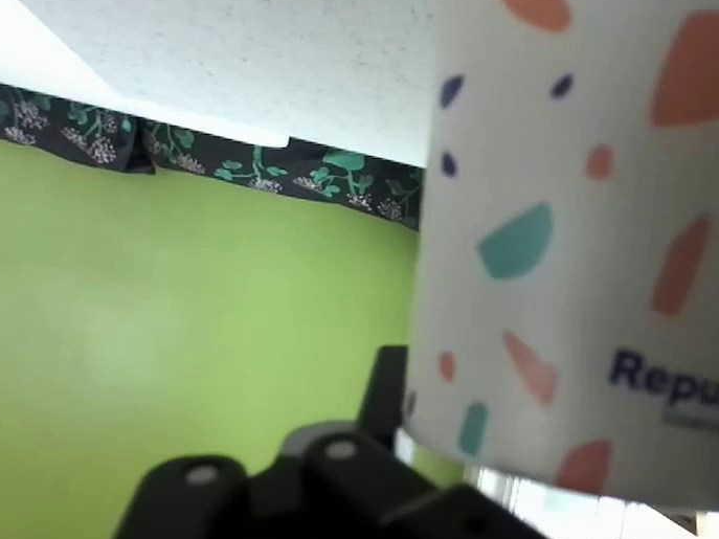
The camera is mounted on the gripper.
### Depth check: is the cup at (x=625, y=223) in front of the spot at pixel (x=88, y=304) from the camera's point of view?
yes

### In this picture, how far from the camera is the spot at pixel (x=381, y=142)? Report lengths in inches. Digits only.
18.4

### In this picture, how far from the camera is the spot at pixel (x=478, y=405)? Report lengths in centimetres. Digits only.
11.2

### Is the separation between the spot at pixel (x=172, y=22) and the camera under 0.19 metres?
no

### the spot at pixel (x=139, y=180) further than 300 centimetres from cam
no

